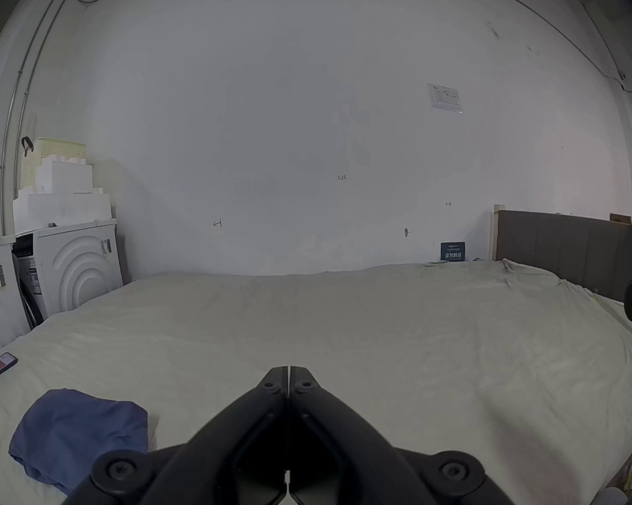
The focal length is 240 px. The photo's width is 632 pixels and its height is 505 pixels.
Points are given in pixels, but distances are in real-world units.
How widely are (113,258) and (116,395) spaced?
1060 millimetres

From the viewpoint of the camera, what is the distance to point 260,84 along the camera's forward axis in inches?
42.57

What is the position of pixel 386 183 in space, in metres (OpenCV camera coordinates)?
(0.370, -0.356, 1.210)

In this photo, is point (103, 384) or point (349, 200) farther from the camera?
point (349, 200)

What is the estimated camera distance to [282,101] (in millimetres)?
1108

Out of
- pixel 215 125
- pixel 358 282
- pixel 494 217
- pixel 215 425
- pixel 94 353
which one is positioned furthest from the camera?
pixel 494 217

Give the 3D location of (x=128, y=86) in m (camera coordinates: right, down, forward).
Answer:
(-1.146, -1.097, 0.998)

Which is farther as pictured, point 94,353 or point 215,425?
point 94,353

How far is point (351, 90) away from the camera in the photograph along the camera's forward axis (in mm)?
1117

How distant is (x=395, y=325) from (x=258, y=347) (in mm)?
345

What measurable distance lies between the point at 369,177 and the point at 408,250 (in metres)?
0.435

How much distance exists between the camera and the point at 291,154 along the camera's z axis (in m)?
1.159

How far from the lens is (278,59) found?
106.0 cm

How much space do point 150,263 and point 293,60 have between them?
1.415 m

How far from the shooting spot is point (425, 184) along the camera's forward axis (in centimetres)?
122.0

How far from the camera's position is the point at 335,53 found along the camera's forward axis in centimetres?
107.0

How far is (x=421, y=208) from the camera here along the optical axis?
1.239 metres

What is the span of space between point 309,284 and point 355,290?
199 mm

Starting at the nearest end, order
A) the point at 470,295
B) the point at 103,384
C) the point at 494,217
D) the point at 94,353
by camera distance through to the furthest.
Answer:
the point at 103,384
the point at 94,353
the point at 470,295
the point at 494,217

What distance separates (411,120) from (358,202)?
56.9 cm

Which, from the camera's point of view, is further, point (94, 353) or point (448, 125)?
point (448, 125)

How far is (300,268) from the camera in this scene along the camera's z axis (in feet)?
4.097

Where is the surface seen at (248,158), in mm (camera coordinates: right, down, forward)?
(-333, -481, 1149)
